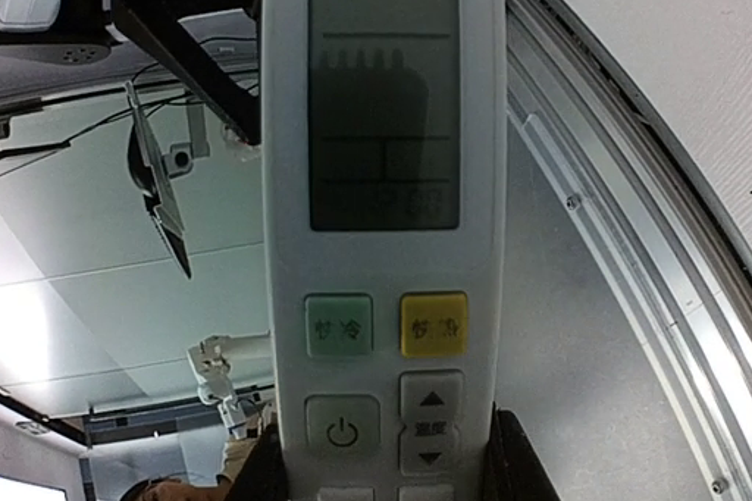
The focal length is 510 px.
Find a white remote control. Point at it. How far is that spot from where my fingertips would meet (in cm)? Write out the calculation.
Where the fingertips would meet: at (380, 446), depth ≈ 9.3 cm
White remote control: at (385, 77), depth ≈ 6.9 cm
Forward = object depth - fingertip depth = 6.9 - 9.3 = -2.4 cm
Right of the fingertips ≈ 0.1 cm
Down from the fingertips ≈ -6.8 cm
Straight-line distance = √(forward² + right² + down²) = √((-2.4)² + 0.1² + (-6.8)²) = 7.2 cm
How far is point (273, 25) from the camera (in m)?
0.067
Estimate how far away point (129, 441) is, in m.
3.004
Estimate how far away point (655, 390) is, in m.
0.314
